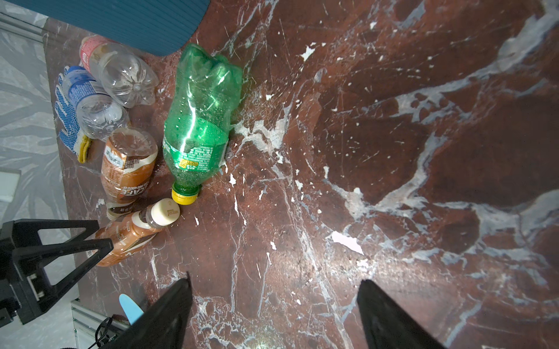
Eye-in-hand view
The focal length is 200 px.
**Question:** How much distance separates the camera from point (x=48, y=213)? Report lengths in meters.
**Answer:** Looks like 0.552 m.

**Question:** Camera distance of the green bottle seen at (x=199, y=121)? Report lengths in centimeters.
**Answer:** The camera is 17.3 cm from the green bottle seen at (x=199, y=121).

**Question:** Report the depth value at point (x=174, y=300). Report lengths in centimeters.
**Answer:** 7.8 cm or so.

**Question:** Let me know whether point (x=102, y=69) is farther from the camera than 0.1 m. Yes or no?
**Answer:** yes

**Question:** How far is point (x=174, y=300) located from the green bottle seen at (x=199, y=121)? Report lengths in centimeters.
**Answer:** Looks like 13.4 cm.

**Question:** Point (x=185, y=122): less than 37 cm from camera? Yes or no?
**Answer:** yes

